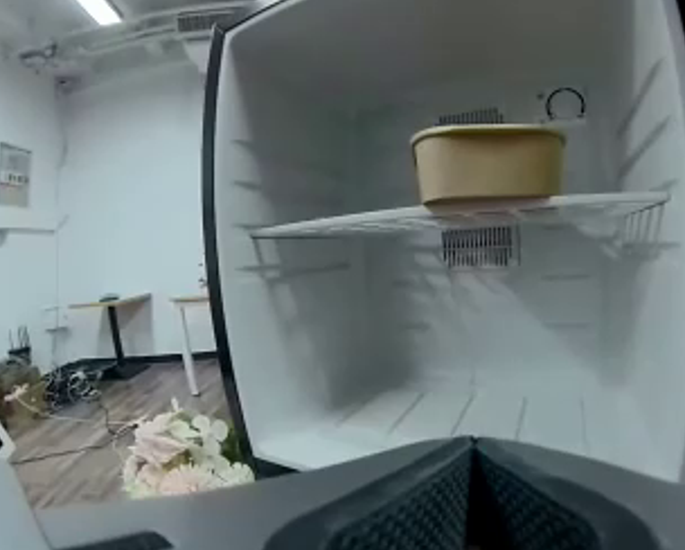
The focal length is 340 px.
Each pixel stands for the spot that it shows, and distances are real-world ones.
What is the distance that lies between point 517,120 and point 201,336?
3.784 meters

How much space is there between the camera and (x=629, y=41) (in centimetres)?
16.9

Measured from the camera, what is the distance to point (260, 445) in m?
0.345

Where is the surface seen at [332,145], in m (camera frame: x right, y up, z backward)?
(-0.019, 0.167, -0.445)

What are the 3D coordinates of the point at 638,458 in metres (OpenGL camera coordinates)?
(0.215, -0.151, -0.175)

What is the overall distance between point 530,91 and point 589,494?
1.397ft

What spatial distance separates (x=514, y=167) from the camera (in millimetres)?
192

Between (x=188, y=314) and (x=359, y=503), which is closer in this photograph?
(x=359, y=503)

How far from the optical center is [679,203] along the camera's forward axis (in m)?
0.130

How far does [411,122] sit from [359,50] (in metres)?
0.132

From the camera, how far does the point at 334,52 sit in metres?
0.331

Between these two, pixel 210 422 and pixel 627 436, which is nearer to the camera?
pixel 627 436

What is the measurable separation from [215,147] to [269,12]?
0.133m

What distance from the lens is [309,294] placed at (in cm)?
41.4

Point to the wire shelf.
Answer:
(483, 217)

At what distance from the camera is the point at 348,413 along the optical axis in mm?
389

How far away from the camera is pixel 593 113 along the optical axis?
29.2cm

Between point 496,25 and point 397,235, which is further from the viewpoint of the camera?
point 397,235
